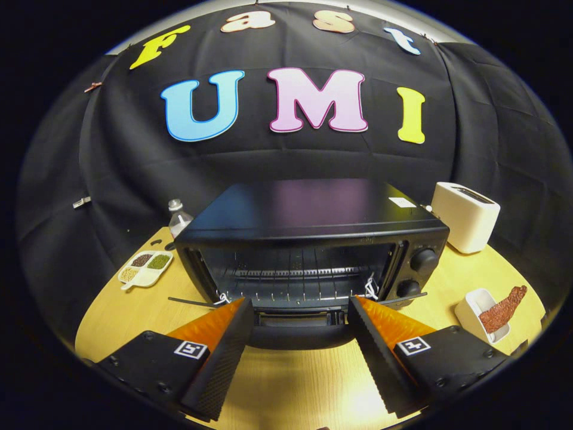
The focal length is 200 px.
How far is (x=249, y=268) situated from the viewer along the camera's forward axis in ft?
1.129

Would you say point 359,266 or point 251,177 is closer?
point 359,266

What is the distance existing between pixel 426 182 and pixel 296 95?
701 millimetres

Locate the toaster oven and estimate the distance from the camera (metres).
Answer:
(310,239), 0.184 metres

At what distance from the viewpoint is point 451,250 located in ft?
1.226

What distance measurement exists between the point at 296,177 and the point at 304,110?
282mm

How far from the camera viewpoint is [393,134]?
62.6cm

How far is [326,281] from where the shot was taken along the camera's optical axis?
1.039 ft

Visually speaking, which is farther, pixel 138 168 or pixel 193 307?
pixel 138 168

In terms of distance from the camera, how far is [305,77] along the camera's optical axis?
519mm

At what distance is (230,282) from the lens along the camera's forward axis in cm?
30.4

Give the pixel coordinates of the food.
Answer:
(502, 309)

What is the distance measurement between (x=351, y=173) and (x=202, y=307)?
2.205 ft

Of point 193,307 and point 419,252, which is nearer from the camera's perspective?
point 419,252

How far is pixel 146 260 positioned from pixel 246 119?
0.592 meters

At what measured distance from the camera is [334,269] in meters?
0.331

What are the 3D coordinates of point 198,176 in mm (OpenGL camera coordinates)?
(-331, 168, -671)

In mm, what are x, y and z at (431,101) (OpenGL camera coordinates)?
(640, 612, -543)

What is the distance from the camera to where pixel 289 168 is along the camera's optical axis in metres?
0.679
